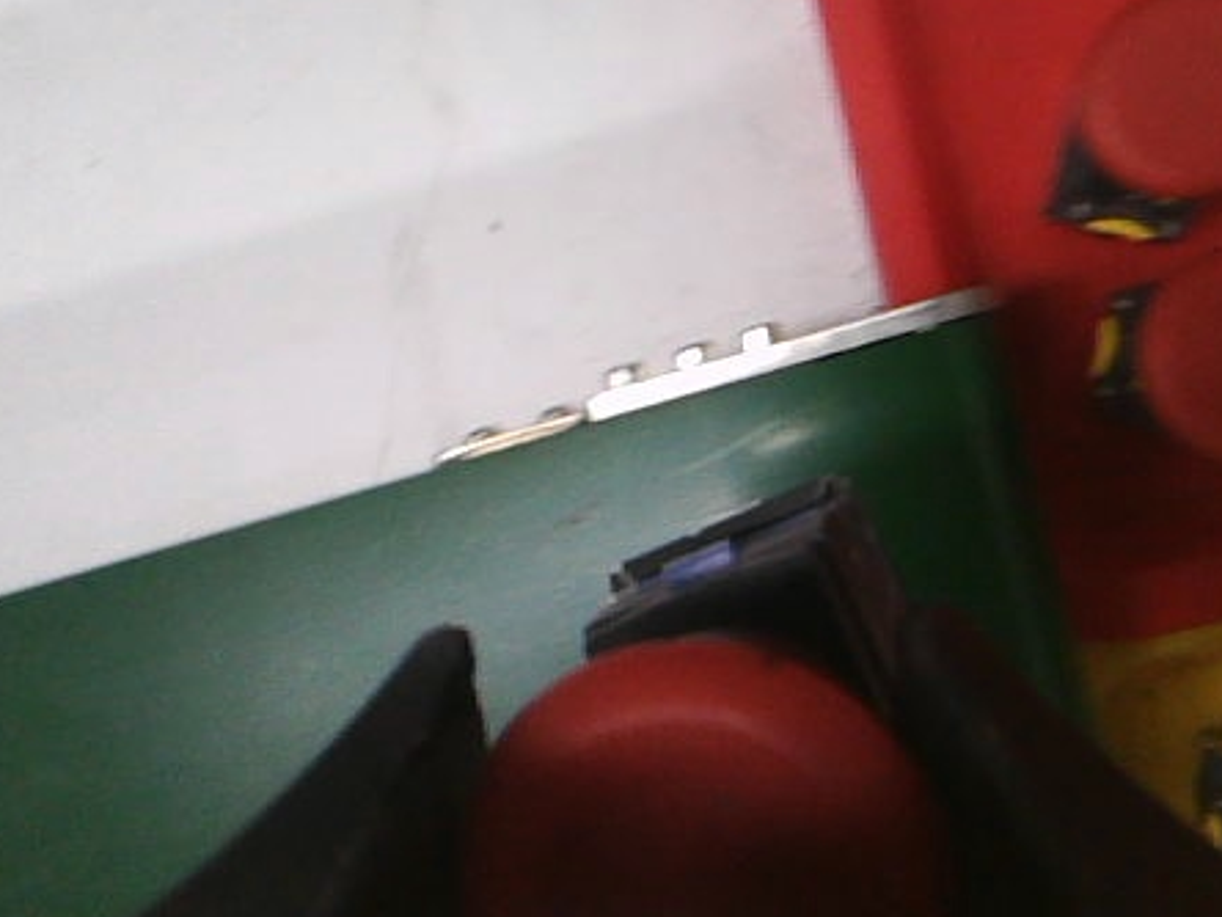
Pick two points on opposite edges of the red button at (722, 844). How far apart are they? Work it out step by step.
True size ≈ 3.2 cm
Edge pixels: (469, 844), (948, 844)
Size in the image = 948 - 469 = 479 px
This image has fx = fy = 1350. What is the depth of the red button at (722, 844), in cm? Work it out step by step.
Distance = focal length · true size / size in the image = 1350 · 3.2 / 479 = 9.0 cm
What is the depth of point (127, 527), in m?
0.35
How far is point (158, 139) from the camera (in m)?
0.35
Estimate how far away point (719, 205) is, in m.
0.33
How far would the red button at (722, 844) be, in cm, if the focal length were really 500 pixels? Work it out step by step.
Distance = focal length · true size / size in the image = 500 · 3.2 / 479 = 3.3 cm
